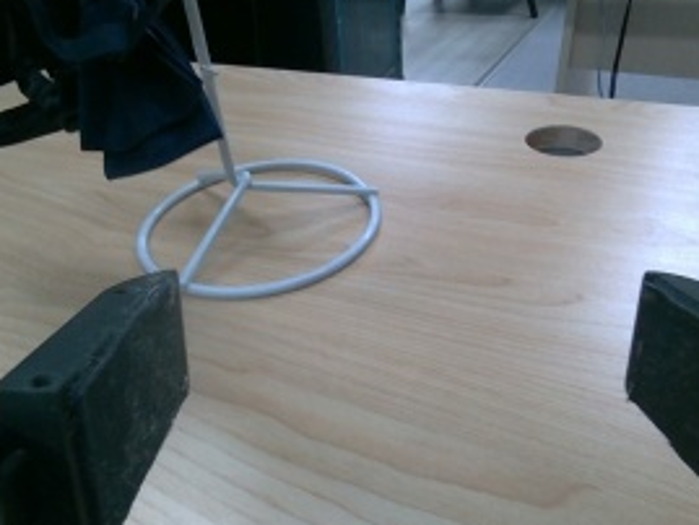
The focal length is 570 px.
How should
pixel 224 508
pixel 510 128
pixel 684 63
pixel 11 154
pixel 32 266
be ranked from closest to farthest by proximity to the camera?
pixel 224 508 → pixel 32 266 → pixel 510 128 → pixel 11 154 → pixel 684 63

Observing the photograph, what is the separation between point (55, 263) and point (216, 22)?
48.38 inches

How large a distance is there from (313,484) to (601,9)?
141.8 cm

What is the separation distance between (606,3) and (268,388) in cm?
138.3

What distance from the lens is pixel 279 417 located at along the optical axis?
0.704 feet

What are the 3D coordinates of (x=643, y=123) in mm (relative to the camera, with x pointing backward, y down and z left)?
(-387, -96, -204)

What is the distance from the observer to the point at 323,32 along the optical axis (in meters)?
1.465

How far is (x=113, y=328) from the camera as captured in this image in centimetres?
7.7

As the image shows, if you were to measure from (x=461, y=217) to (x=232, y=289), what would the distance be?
0.427 feet

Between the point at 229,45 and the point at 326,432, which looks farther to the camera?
the point at 229,45

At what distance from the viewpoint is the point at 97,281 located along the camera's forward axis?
29.6cm

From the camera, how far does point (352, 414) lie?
0.213 metres

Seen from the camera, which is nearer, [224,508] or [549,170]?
[224,508]

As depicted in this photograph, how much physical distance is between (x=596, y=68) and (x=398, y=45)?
0.840m

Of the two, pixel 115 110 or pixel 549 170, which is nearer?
pixel 115 110

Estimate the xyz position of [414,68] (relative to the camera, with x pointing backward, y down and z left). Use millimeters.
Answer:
(-2486, -849, -286)

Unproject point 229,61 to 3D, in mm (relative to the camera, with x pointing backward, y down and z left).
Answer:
(-1427, -504, 298)

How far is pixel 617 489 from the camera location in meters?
0.179

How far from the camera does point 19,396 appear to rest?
0.062 metres

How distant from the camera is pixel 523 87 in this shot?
7.165ft

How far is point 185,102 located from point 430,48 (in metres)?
2.696

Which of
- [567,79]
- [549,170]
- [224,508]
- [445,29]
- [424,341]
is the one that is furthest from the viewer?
[445,29]

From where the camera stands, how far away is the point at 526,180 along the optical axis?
0.338m
